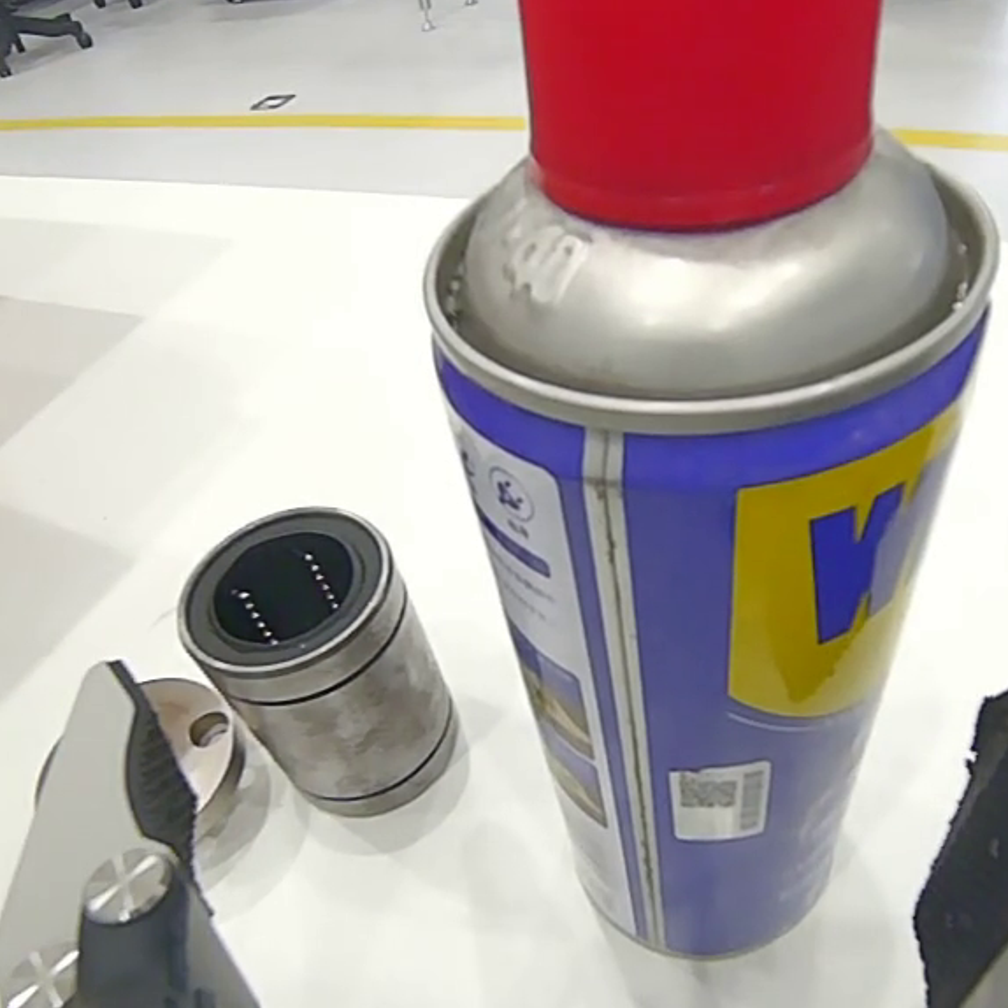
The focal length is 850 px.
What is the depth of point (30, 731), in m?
0.269
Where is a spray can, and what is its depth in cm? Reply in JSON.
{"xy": [717, 501], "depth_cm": 8.2}
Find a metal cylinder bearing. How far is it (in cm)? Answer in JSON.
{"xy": [318, 673], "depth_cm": 18.3}
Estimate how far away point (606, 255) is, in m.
0.079
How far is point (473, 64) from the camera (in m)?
2.507
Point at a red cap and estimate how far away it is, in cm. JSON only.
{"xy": [696, 9], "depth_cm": 6.5}
